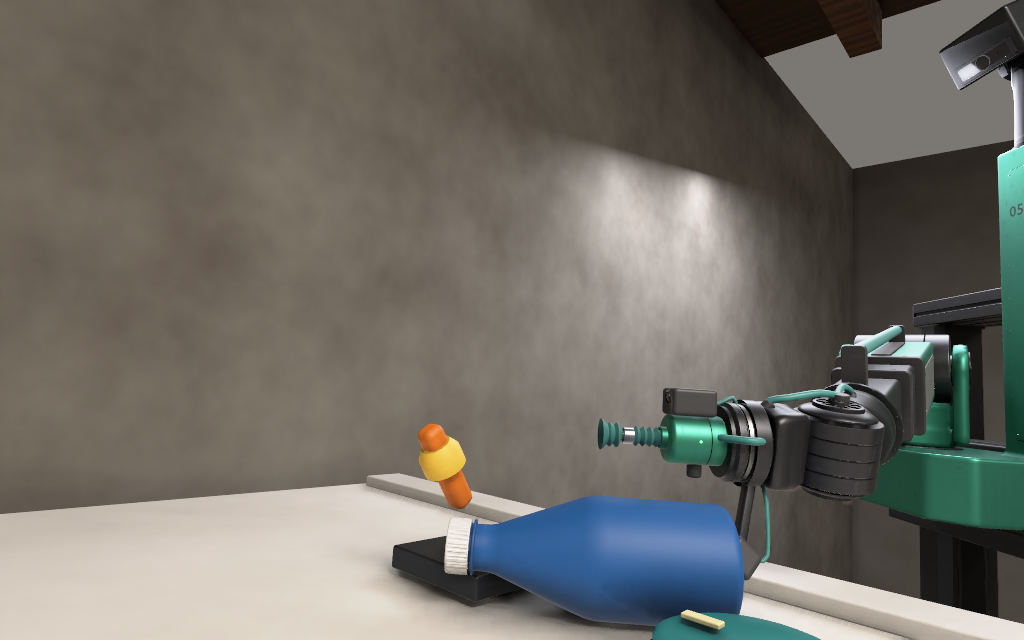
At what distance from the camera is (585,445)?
1419 mm

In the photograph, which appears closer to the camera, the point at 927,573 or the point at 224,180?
the point at 224,180

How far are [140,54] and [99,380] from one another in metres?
0.409

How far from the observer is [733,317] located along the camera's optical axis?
210.2 centimetres

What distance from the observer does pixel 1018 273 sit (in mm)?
866

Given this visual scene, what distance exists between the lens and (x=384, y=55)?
101.8 cm

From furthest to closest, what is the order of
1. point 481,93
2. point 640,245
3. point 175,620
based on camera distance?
1. point 640,245
2. point 481,93
3. point 175,620

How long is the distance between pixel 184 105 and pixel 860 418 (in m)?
0.853

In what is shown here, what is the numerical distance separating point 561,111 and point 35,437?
1157 mm

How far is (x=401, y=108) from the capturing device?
3.417 ft

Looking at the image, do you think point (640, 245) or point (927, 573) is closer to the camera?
point (927, 573)

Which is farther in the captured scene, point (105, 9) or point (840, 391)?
point (105, 9)

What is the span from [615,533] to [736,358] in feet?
6.129

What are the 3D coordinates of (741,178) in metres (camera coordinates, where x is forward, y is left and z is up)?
(2.195, -0.855, 0.527)

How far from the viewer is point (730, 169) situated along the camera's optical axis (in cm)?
212.1

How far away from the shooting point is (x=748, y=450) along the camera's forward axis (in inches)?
17.76

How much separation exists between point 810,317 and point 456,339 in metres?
2.239

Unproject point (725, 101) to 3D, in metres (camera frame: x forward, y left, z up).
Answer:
(2.105, -0.763, 0.780)

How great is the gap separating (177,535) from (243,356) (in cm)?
31.9

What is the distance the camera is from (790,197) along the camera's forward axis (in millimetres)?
2608

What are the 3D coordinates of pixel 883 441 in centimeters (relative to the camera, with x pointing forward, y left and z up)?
(50.7, -31.9, -10.4)

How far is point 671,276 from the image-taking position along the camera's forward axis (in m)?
1.767

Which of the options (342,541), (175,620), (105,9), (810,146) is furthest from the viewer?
(810,146)
